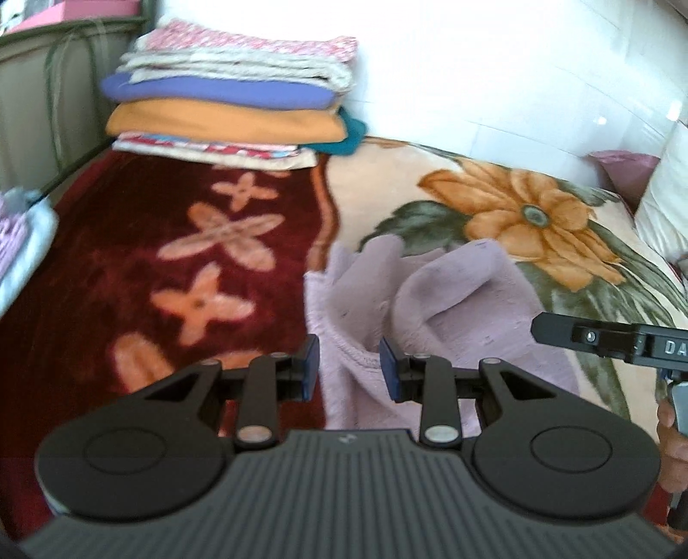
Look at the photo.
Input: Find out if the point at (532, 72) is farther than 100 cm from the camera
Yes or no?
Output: No
